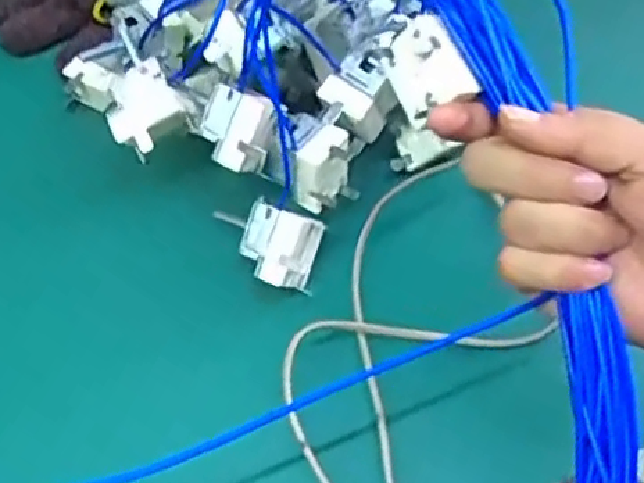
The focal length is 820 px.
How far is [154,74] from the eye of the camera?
389 millimetres

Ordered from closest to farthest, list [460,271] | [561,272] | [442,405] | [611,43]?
[561,272] < [442,405] < [460,271] < [611,43]

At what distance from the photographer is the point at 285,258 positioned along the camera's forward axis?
0.399 m

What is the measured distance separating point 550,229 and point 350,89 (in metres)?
0.153

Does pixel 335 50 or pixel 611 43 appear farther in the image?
pixel 611 43

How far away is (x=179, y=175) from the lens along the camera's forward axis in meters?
0.449

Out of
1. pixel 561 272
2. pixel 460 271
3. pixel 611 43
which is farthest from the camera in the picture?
pixel 611 43

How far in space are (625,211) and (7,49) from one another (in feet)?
1.226

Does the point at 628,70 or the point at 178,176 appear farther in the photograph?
the point at 628,70

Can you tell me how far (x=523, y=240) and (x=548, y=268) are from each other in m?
0.013

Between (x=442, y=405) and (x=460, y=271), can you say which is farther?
(x=460, y=271)

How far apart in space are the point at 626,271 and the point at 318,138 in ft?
0.532

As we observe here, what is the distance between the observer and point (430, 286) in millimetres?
430

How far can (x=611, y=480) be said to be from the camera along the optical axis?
286 millimetres

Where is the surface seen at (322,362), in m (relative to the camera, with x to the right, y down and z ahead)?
(0.000, 0.058, 0.396)

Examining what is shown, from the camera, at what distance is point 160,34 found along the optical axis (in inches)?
17.26

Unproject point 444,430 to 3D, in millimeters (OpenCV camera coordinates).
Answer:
(58, 90, 395)

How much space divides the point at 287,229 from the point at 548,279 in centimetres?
15.0

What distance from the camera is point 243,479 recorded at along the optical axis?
387 mm

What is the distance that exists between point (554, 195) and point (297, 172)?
145 mm

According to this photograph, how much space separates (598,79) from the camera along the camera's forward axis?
854mm

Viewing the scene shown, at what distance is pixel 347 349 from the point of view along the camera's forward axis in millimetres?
399

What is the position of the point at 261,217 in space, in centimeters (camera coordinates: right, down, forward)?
(-3.0, -1.2, 40.6)
